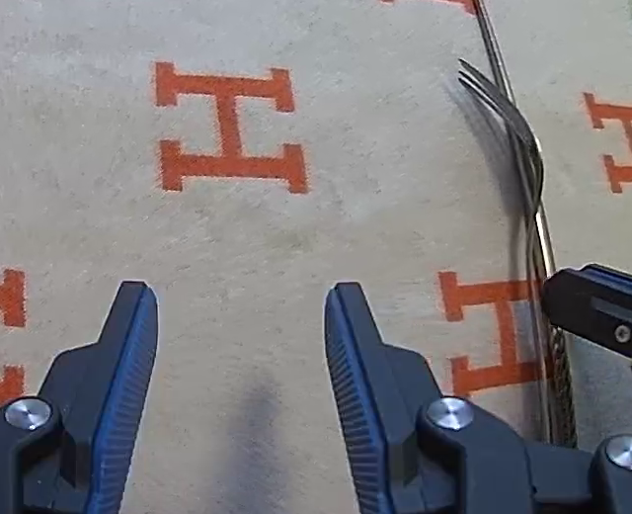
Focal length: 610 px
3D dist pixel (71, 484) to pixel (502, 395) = 15.4 centimetres
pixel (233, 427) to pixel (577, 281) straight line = 11.4 centimetres
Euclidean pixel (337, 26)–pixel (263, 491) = 16.1 centimetres
